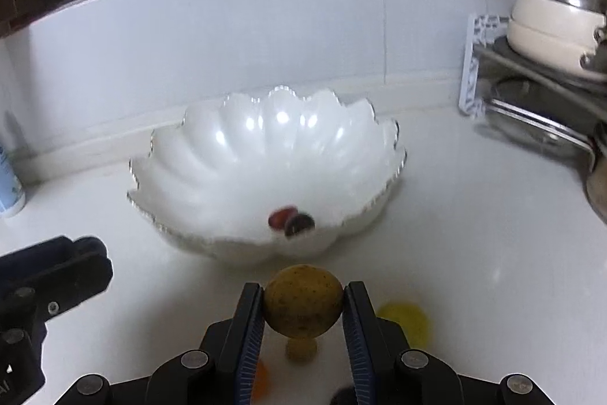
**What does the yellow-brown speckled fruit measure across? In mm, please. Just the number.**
26

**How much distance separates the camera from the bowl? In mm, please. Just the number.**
444

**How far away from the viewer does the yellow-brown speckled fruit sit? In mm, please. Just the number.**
110

